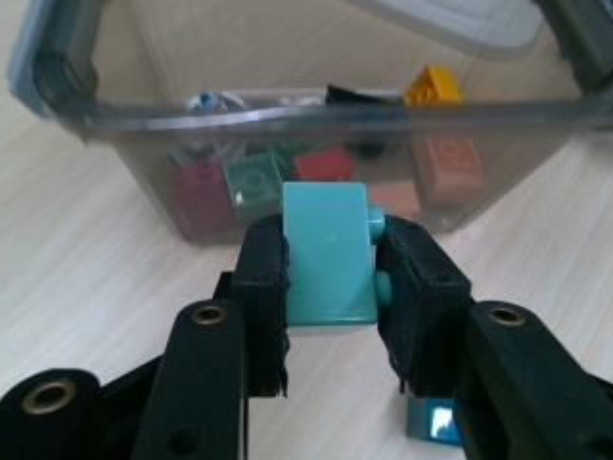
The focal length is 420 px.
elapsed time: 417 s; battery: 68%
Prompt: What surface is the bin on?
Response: A pale, wood-grained surface

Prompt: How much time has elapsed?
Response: 417 seconds

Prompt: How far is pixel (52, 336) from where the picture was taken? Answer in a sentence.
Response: From the lens, pixel (52, 336) is about 0.221 m away.

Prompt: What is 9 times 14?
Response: 9 times 14 is 126.

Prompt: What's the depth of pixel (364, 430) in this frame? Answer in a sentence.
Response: Pixel (364, 430) has a depth from the camera of 0.213 m.

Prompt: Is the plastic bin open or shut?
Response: The plastic bin is open at the top.

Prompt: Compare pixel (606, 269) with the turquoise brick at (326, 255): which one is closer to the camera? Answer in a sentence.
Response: Weighing pixel (606, 269) against the turquoise brick at (326, 255) for camera distance, the nearer is the turquoise brick at (326, 255).

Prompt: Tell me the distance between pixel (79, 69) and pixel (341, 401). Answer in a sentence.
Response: The distance from pixel (79, 69) to pixel (341, 401) is 0.194 m.

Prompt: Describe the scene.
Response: A black two-fingered gripper holds a turquoise toy brick in front of a clear plastic bin. The bin contains toy bricks in several colours, and another blue-green piece lies on the surface near the gripper.

